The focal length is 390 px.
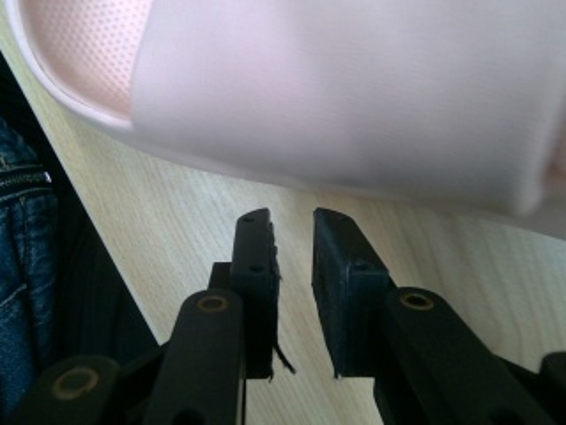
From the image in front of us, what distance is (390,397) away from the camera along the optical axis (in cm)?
6.7

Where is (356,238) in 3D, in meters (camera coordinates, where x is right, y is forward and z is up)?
(0.016, 0.085, -0.006)

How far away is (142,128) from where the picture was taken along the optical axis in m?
0.091

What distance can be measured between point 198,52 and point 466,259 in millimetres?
111

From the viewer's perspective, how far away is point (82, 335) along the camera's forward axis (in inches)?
8.95

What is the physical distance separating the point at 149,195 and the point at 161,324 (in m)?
0.052

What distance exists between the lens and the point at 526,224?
4.96 inches

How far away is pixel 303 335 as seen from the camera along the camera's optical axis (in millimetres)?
147

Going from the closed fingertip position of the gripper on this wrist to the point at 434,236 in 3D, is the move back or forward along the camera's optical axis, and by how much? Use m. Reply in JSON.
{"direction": "forward", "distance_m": 0.024}

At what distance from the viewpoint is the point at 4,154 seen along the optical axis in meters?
0.216

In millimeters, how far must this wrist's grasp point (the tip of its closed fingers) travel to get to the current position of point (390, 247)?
44

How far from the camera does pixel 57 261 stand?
224 mm

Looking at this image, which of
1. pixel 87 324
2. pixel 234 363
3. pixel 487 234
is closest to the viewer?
pixel 234 363

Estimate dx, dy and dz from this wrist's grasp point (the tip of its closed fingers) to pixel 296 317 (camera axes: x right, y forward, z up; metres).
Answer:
(0.003, 0.034, -0.033)

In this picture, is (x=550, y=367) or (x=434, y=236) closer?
(x=550, y=367)

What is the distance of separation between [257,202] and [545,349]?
11.4cm

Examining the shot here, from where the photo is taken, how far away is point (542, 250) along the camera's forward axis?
0.134m

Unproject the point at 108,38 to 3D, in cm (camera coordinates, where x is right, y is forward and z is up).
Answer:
(-4.9, 10.6, 5.0)

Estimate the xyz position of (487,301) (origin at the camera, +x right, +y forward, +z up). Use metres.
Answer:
(0.072, 0.139, -0.031)

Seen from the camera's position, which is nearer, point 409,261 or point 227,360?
point 227,360

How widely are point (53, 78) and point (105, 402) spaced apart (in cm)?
8.9

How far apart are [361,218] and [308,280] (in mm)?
30

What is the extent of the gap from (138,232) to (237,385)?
0.352 feet

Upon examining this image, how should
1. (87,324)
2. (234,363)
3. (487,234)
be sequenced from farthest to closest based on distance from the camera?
1. (87,324)
2. (487,234)
3. (234,363)

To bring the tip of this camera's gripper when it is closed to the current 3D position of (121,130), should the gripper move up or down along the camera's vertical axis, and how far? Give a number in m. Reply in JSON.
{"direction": "up", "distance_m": 0.029}

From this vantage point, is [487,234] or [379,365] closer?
[379,365]

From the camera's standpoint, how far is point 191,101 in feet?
0.272
